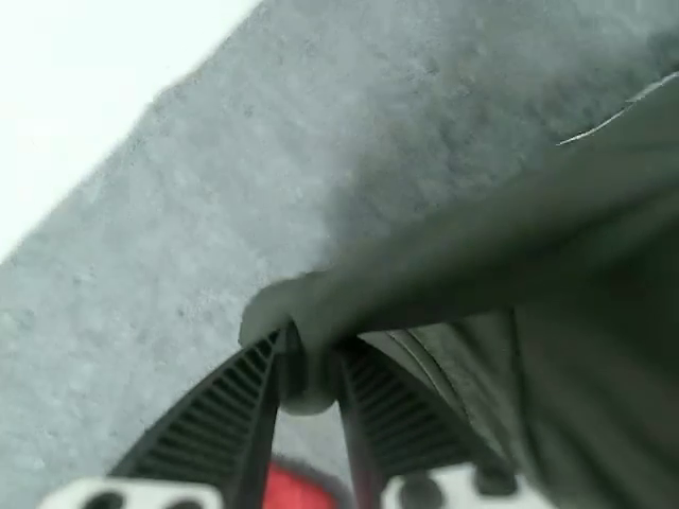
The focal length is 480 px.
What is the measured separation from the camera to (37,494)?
1.110 feet

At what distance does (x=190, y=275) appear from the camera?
298 millimetres

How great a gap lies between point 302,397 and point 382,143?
0.539ft

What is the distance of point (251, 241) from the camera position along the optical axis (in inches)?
11.10

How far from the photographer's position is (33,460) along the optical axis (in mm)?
342

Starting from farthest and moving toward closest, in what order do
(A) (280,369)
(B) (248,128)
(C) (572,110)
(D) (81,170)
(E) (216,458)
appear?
(D) (81,170), (B) (248,128), (C) (572,110), (A) (280,369), (E) (216,458)

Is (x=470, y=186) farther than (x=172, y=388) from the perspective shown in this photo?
No

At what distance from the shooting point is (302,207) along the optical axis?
0.270 m

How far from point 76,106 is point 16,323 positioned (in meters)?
0.170

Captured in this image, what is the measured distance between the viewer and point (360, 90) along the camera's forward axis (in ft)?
0.858

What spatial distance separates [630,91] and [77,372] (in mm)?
361

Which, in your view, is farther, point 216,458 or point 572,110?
point 572,110

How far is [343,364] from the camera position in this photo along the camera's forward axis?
115mm

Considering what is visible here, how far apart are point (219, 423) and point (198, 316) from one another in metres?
0.210

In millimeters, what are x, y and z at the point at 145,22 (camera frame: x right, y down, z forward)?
(-114, -138, 286)

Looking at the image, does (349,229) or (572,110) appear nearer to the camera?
(572,110)

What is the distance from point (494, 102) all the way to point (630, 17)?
66 mm

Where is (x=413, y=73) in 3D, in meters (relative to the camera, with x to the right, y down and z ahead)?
(0.039, -0.095, 0.250)

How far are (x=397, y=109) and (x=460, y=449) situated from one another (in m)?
0.201

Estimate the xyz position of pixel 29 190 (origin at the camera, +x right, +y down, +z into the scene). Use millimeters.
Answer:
(-207, -44, 322)

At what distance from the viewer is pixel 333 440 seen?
0.254 m

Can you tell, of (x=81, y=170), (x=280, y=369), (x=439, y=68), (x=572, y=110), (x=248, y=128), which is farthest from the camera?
(x=81, y=170)

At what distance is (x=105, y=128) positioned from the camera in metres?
0.311
